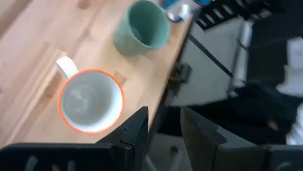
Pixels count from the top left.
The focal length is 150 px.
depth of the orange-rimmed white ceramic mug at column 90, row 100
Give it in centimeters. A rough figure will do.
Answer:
~30 centimeters
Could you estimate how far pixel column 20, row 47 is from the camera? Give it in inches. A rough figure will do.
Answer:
~10 inches
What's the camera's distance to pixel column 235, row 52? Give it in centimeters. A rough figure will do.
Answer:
~224 centimeters
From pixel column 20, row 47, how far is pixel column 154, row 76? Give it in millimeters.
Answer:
~265 millimeters
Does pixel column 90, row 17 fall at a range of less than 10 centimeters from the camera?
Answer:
Nope
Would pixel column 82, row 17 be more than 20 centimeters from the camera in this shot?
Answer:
Yep
